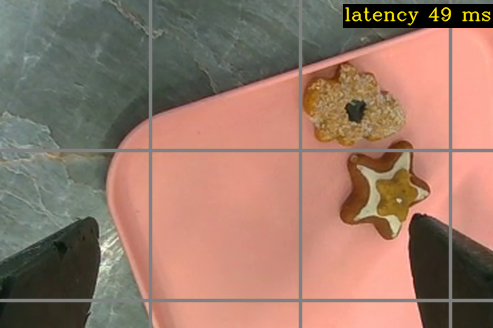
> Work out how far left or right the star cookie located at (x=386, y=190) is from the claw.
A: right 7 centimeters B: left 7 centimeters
A
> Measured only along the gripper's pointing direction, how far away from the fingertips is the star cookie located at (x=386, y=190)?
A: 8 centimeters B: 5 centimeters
A
